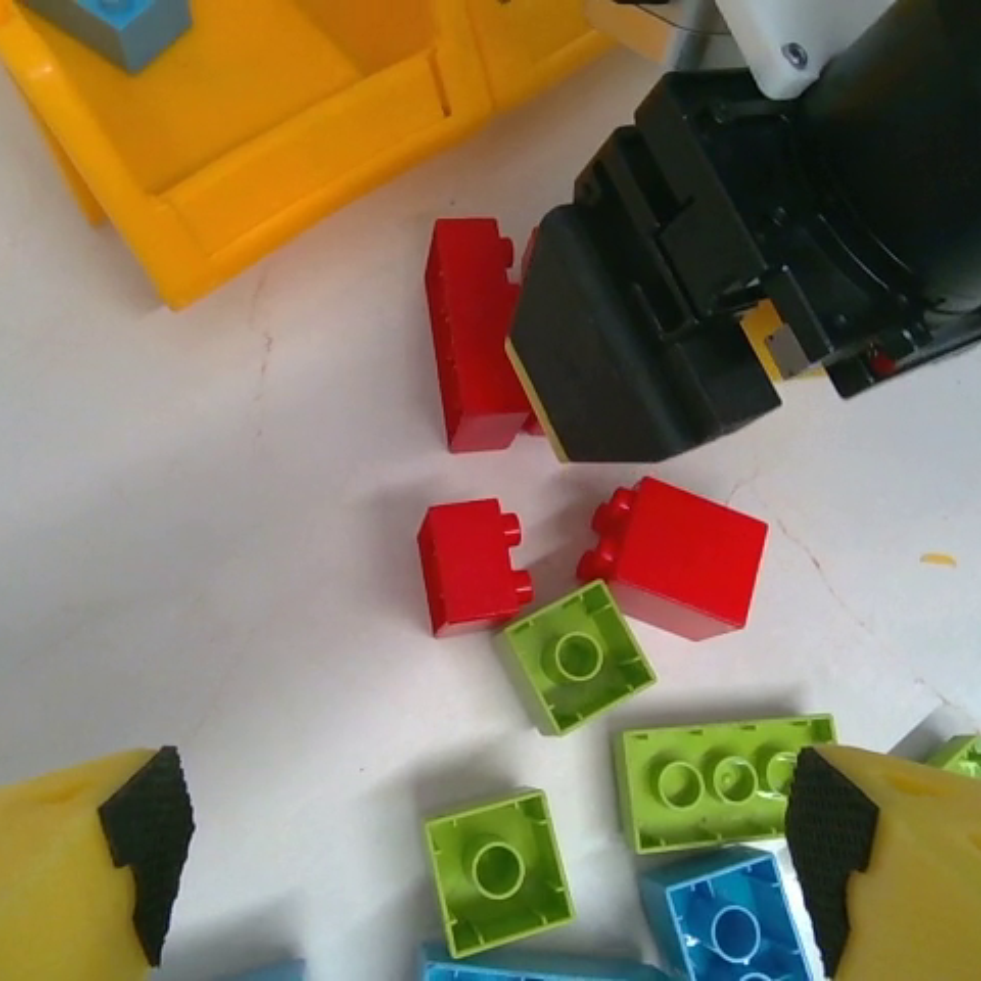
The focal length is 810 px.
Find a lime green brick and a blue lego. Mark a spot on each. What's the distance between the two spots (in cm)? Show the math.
Lime green brick: pixel (699, 785), depth ≈ 21.9 cm
Blue lego: pixel (718, 908), depth ≈ 20.2 cm
Difference across the image ≈ 2.5 cm
Depth difference = 21.9 - 20.2 = 1.7 cm
Straight-line distance = √(difference across the image² + depth difference²) = √(2.5² + 1.7²) = 3.0 cm
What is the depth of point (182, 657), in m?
0.221
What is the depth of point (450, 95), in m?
0.245
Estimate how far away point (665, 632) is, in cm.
24.4
